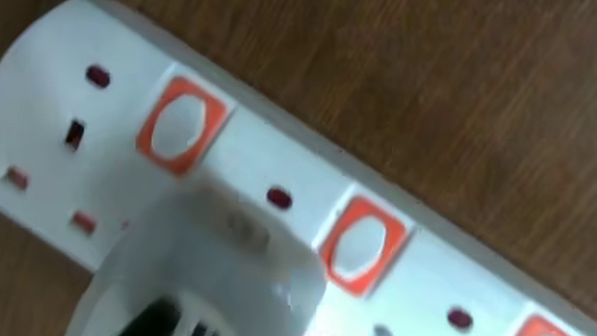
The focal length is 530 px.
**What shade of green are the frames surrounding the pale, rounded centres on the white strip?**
They are orange-red, not green.

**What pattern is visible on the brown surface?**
Streaked wood grain

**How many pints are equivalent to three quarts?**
Six pints

**Distance of the socket located at 37,128 from the lens? Use cm.**
approx. 15.4 cm

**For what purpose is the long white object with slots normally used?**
Supplying electricity to several devices

**Checking: how far is pixel 137,36 from my camera right now? Use cm.**
approx. 14.3 cm

**What's the camera's distance to pixel 265,92? Use cm.**
approx. 15.9 cm

**Which sits closer to the camera, pixel 55,260 or pixel 170,117, in this frame?**
pixel 170,117

